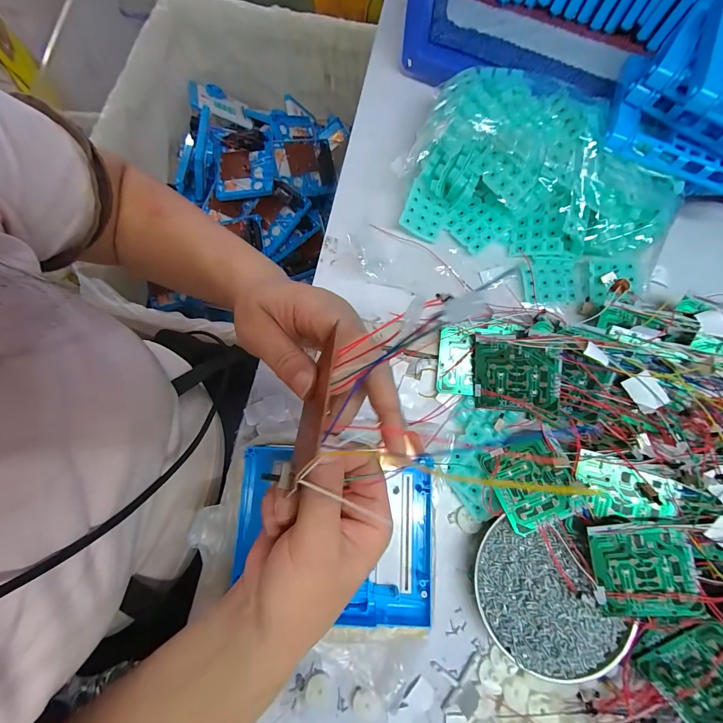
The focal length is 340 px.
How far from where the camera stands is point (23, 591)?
0.561ft

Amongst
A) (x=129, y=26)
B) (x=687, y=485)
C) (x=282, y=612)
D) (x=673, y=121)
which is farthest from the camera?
(x=129, y=26)

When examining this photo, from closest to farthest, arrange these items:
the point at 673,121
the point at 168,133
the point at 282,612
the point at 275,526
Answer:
the point at 282,612
the point at 275,526
the point at 673,121
the point at 168,133

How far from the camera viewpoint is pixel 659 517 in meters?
0.28

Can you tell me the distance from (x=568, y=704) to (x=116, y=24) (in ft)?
6.16

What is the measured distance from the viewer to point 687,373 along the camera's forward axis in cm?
26.7

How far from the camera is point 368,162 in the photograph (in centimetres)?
41.0

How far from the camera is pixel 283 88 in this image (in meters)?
0.95

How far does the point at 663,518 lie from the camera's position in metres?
0.27

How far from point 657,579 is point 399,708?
236mm

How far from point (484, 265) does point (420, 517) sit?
0.875 feet

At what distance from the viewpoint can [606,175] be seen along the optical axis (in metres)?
0.32

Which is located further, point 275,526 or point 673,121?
point 673,121

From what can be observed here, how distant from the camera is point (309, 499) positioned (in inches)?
6.56

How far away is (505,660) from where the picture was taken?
291mm

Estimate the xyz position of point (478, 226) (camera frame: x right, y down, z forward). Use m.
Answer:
(0.128, -0.147, 0.367)

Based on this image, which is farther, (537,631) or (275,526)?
(537,631)

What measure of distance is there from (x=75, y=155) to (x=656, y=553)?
533mm

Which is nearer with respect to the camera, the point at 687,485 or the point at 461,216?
the point at 687,485

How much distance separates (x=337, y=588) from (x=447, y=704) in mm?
226

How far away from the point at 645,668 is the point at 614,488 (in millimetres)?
140

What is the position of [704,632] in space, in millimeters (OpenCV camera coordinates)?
(266, 210, 260)

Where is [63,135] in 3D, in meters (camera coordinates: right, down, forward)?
(-0.212, -0.160, 0.239)
